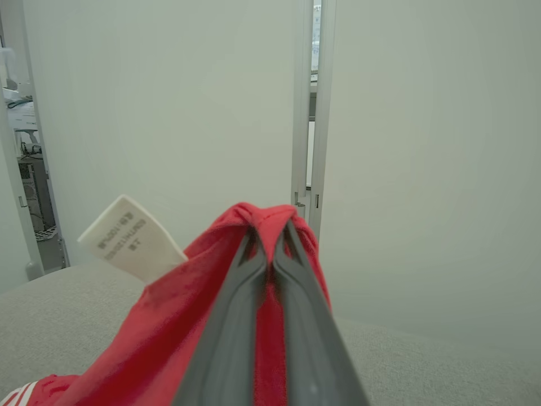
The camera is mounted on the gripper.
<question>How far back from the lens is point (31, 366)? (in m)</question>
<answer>0.316 m.</answer>
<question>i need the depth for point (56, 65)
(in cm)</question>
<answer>88.1 cm.</answer>
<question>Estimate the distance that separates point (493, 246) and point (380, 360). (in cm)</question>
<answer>41.0 cm.</answer>
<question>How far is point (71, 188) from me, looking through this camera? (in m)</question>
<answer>1.002 m.</answer>
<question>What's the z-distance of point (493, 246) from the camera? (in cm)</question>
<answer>59.3 cm.</answer>
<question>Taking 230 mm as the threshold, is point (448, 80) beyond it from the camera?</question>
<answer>Yes.</answer>
